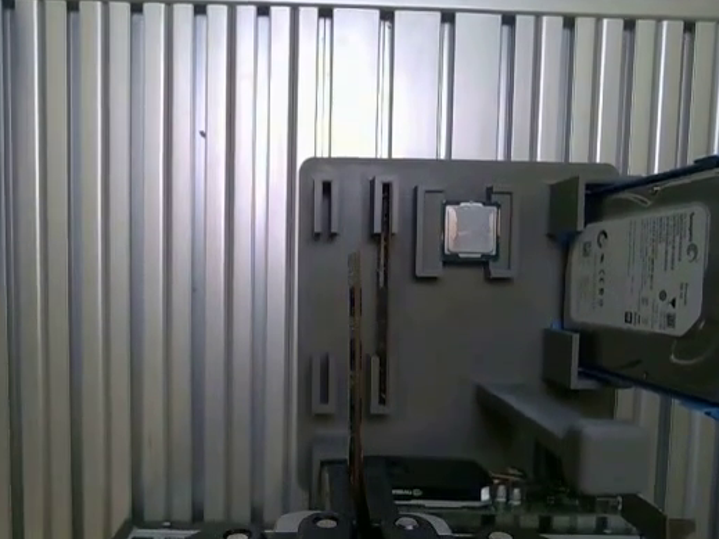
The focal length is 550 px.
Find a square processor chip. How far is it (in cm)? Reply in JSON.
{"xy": [470, 230], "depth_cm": 33.7}
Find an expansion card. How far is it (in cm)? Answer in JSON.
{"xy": [425, 481], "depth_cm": 29.1}
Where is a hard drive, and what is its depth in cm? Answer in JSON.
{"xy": [654, 287], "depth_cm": 26.4}
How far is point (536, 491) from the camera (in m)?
0.30
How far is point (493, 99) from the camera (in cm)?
34.9
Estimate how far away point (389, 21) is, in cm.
34.6
